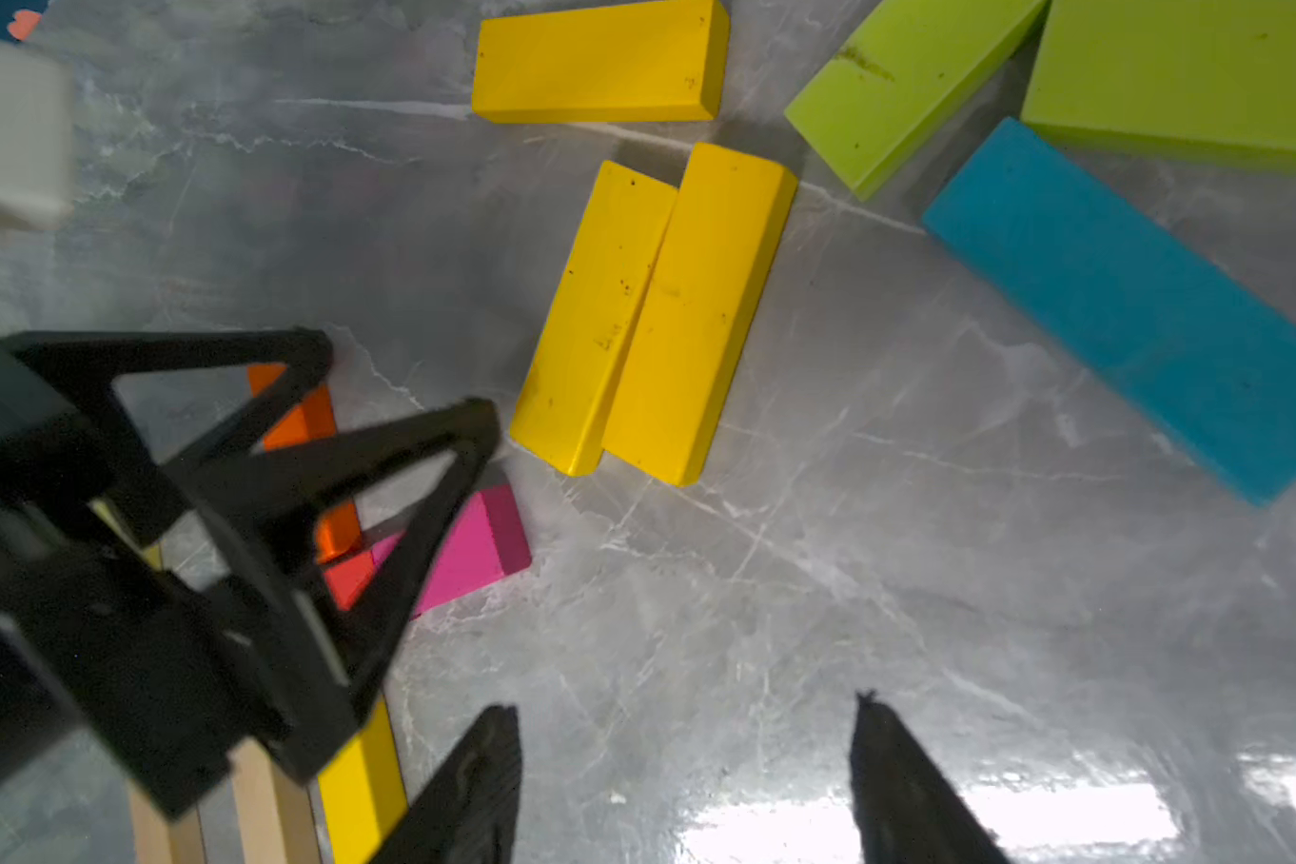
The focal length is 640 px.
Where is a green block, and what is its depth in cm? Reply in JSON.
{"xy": [957, 15], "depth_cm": 15.5}
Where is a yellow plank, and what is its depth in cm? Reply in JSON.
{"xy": [564, 403], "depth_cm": 20.3}
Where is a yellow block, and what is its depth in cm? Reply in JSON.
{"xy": [615, 63], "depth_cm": 19.8}
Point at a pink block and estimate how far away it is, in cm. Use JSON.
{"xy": [488, 546], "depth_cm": 21.7}
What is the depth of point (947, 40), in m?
0.156
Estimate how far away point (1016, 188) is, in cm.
14.9
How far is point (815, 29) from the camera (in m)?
0.184
